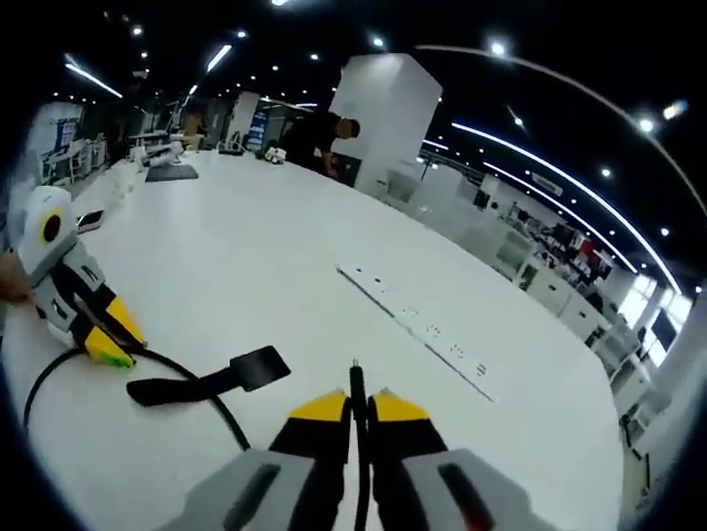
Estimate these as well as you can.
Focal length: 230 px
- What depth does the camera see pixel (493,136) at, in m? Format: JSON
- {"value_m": 3.438}
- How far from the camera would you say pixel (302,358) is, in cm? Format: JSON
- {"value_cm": 20.4}
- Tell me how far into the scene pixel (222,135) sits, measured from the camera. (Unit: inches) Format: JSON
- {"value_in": 178.2}
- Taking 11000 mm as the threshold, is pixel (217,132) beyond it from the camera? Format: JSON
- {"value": false}
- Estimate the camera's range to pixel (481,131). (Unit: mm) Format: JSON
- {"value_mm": 3584}
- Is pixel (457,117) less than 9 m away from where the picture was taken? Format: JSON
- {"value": true}
